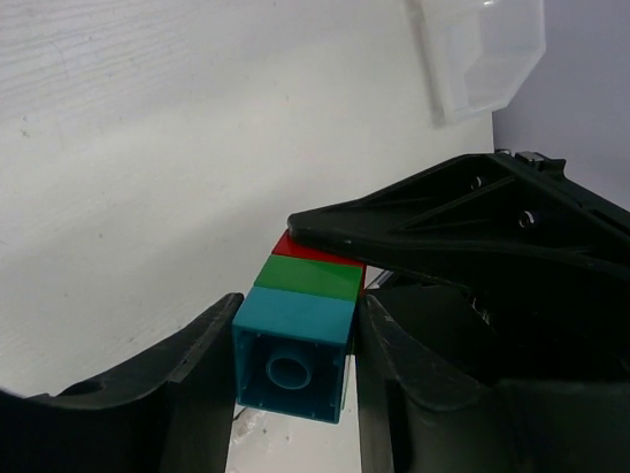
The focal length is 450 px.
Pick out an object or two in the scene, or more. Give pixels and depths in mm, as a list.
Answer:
- glossy square teal brick (290, 375): 128 mm

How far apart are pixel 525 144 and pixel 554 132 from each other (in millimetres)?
46

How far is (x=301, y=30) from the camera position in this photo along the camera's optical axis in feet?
1.203

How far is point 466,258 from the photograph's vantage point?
13.0cm

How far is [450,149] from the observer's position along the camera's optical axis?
59.4 cm

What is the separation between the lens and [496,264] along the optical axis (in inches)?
4.95

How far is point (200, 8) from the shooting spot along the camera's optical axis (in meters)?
0.297

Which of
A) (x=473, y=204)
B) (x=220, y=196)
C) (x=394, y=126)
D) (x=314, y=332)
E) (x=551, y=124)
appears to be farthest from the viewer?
(x=551, y=124)

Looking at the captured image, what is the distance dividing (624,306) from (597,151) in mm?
665

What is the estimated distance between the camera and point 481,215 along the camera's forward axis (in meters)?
0.155

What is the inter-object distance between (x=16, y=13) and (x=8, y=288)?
0.139 m

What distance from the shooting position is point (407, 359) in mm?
90

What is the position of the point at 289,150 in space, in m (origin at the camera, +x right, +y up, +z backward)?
(-0.021, 0.071, -0.375)

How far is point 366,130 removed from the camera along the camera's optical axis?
451mm

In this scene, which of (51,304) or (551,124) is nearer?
(51,304)

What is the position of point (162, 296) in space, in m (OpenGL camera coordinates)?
(-0.104, -0.041, -0.304)

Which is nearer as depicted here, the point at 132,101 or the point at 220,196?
the point at 132,101

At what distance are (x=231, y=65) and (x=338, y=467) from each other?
1.416 feet
